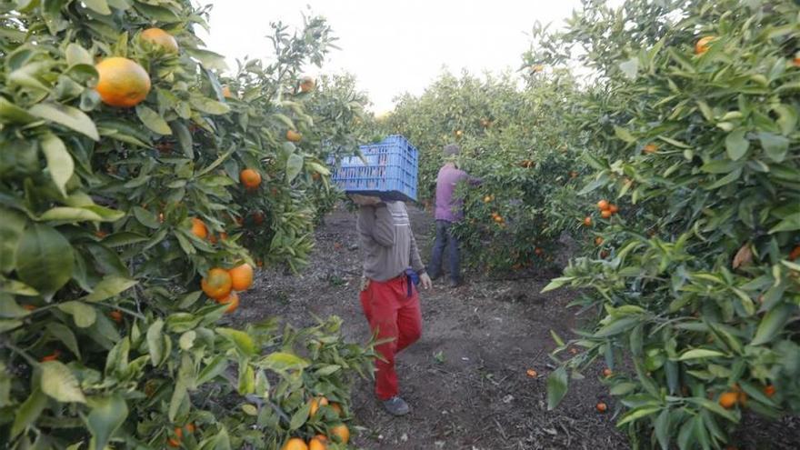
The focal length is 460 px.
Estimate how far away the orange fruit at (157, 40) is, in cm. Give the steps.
Endpoints: (141, 32), (178, 49)
Physical size: about 9.6 cm
Apparent size = sqrt((178 - 141)^2 + (49 - 32)^2) = 41 px
Depth = focal length * physical size / apparent size = 460 * 9.6 / 41 = 107.7 cm
